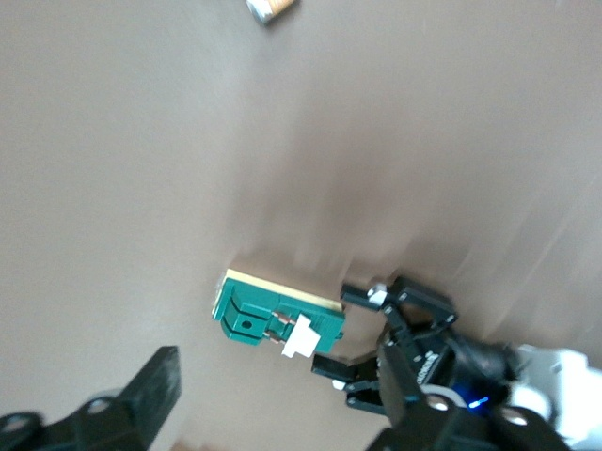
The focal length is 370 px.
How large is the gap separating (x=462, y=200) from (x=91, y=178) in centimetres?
32.6

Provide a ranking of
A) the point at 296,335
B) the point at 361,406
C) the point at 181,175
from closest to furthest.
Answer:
the point at 181,175, the point at 296,335, the point at 361,406

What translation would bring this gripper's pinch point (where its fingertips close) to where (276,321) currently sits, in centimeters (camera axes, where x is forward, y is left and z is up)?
(16.9, 1.4, -2.7)

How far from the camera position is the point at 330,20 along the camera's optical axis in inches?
10.65

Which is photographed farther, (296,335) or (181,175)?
(296,335)

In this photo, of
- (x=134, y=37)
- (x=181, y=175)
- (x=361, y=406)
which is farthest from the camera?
(x=361, y=406)

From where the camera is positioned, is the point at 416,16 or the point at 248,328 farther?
the point at 248,328

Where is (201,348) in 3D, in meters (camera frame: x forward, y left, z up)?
(0.378, 0.106, -0.126)

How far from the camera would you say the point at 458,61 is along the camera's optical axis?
287mm

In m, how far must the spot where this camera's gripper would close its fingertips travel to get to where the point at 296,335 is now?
0.179

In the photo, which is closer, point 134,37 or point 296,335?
point 134,37

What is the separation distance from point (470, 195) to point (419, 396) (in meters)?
0.262

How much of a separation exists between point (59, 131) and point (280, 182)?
0.182 meters

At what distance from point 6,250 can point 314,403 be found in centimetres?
34.7

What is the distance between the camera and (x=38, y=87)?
0.276m

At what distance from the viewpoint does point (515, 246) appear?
0.355 m

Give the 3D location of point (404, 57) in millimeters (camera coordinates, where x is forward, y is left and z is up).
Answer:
(284, -80, 133)

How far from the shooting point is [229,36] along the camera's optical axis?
270mm

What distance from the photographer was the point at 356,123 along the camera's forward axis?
301mm

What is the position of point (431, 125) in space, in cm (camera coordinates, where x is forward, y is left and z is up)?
(30.5, -10.8, 8.6)

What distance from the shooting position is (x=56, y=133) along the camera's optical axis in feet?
0.949

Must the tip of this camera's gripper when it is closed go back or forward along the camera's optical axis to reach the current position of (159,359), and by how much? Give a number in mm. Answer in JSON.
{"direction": "back", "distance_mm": 28}

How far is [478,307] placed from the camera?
38.0 centimetres

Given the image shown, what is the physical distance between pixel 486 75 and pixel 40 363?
503 mm

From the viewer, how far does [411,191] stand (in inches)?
12.85

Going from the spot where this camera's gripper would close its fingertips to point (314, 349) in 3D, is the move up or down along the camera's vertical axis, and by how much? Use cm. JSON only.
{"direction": "down", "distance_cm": 5.9}

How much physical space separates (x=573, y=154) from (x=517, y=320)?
0.180 metres
